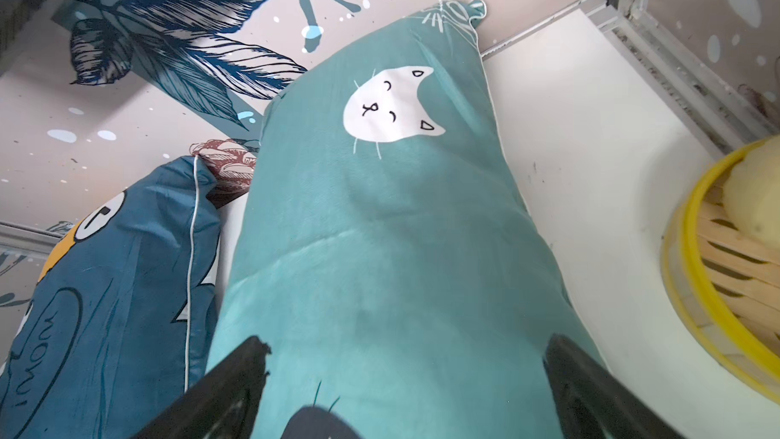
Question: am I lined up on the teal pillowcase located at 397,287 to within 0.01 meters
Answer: No

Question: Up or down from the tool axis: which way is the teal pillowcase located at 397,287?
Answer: down

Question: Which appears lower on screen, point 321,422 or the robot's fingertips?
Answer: Point 321,422

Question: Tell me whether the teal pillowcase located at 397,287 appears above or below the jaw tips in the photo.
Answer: Above

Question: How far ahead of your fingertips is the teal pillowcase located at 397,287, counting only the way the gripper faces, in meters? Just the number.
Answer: 0.057

